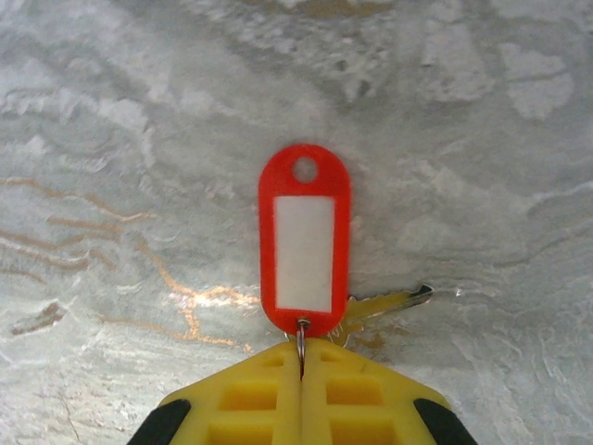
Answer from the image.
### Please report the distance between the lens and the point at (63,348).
0.115 m.

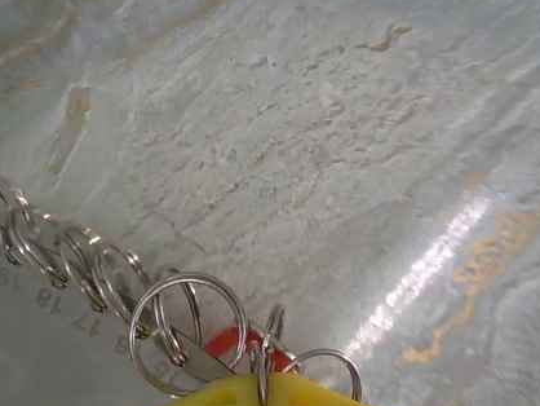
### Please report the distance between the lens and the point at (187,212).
0.136 m.

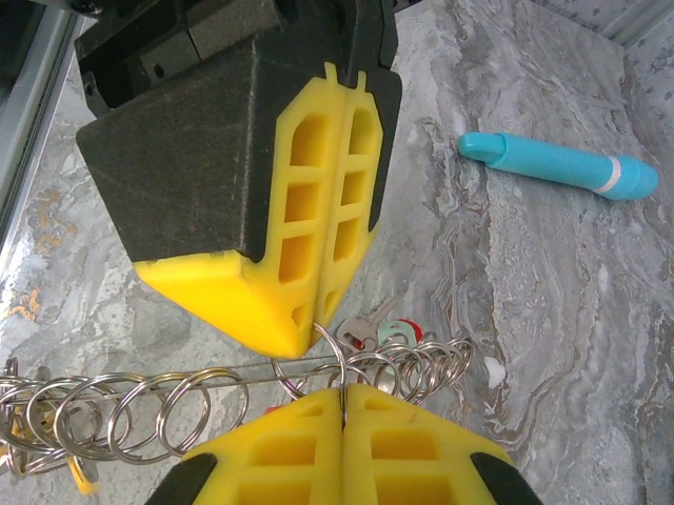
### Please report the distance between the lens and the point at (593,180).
0.396 m.

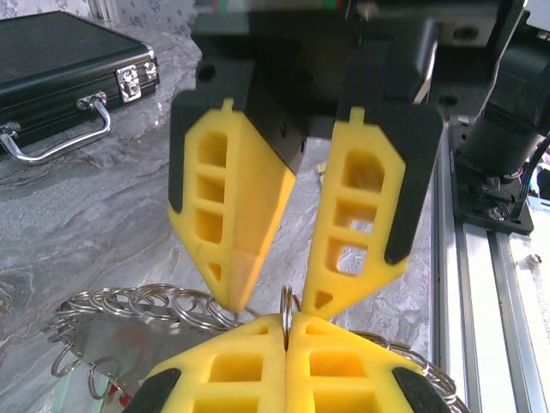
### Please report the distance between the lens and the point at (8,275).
0.241 m.

